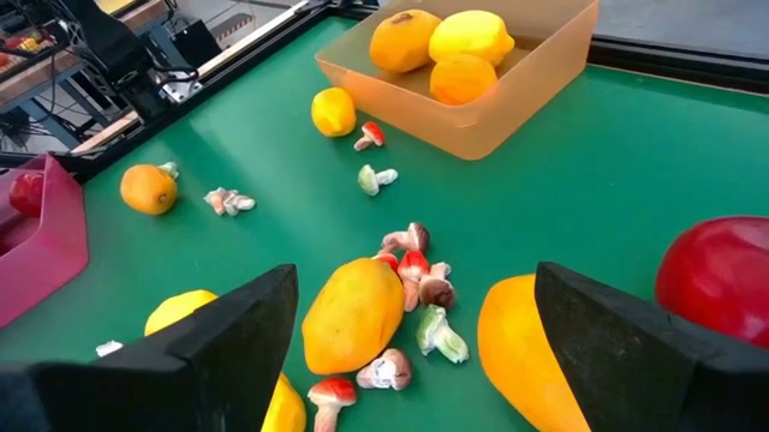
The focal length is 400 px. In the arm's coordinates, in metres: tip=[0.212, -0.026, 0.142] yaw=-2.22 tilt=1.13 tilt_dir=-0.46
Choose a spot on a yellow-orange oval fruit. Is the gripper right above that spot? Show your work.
Yellow-orange oval fruit: at (351, 323)
Going straight down, the gripper lands at: (505, 422)
Error right in the picture ~ -0.072 m
Error up in the picture ~ 0.049 m
Picture right, in the arm's axes = (cos(yaw), sin(yaw)) = (cos(-2.22), sin(-2.22)) = (-0.605, -0.797)
Picture up, in the arm's axes = (-sin(yaw), cos(yaw)) = (0.797, -0.605)
Move = error right * picture right + error up * picture up = -0.072 * (-0.605, -0.797) + 0.049 * (0.797, -0.605) = (0.083, 0.028) m
Target = tip + move = (0.212, -0.026) + (0.083, 0.028) = (0.295, 0.002) m
Length of the move = sqrt(0.083**2 + 0.028**2) = 0.088 m
Lined up (within 0.02 m)? 0.088 >= 0.02, so no
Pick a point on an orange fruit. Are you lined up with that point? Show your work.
Orange fruit: at (148, 184)
Going straight down, the gripper lands at: (505, 422)
Error right in the picture ~ -0.344 m
Error up in the picture ~ 0.269 m
Picture right, in the arm's axes = (cos(yaw), sin(yaw)) = (cos(-2.22), sin(-2.22)) = (-0.605, -0.797)
Picture up, in the arm's axes = (-sin(yaw), cos(yaw)) = (0.797, -0.605)
Move = error right * picture right + error up * picture up = -0.344 * (-0.605, -0.797) + 0.269 * (0.797, -0.605) = (0.423, 0.111) m
Target = tip + move = (0.212, -0.026) + (0.423, 0.111) = (0.635, 0.085) m
Length of the move = sqrt(0.423**2 + 0.111**2) = 0.437 m
Lined up (within 0.02 m)? 0.437 >= 0.02, so no
